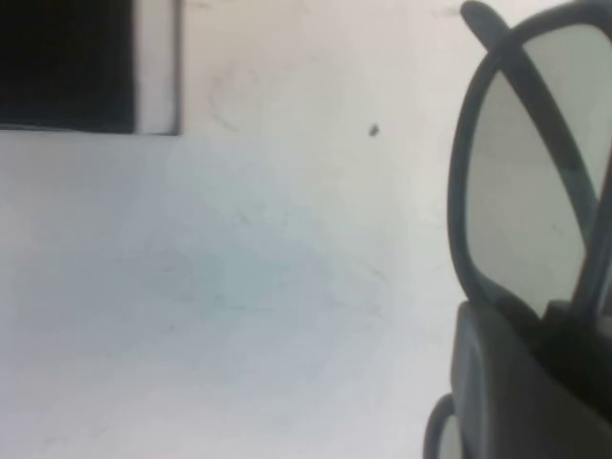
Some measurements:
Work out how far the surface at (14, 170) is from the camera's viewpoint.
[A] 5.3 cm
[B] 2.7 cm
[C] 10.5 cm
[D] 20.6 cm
D
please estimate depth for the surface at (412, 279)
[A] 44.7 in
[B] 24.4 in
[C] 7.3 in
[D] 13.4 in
C
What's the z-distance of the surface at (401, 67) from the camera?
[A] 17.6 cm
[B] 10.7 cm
A
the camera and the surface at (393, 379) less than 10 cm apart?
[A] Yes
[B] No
B
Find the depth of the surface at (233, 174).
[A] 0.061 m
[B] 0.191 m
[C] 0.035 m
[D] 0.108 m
B
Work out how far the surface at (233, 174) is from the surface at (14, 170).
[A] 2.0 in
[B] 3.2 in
B
